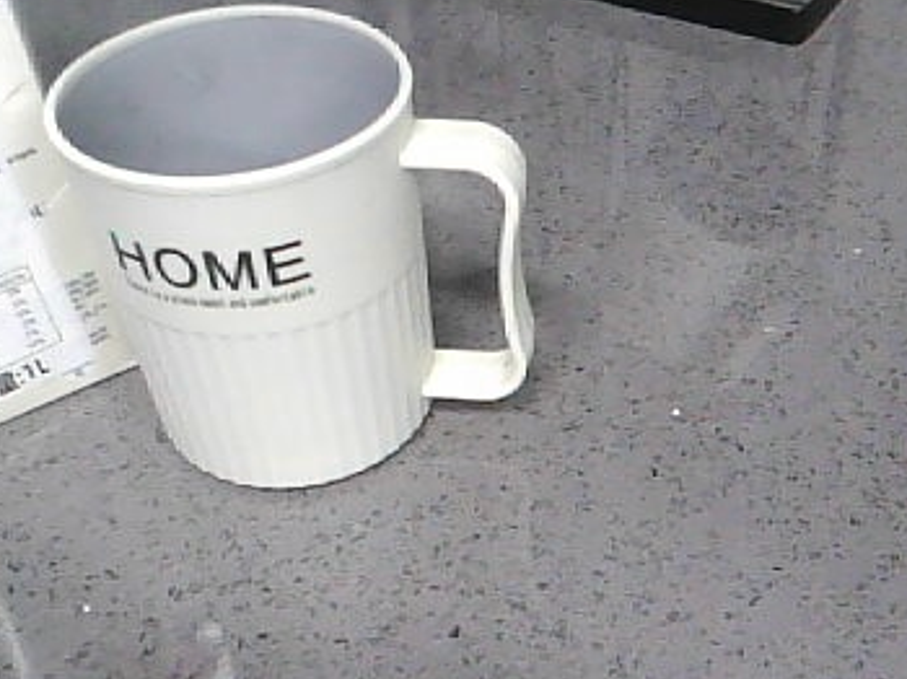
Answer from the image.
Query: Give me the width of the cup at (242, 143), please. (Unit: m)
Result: 0.101m.
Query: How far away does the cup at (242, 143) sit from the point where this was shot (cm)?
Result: 34.7cm.
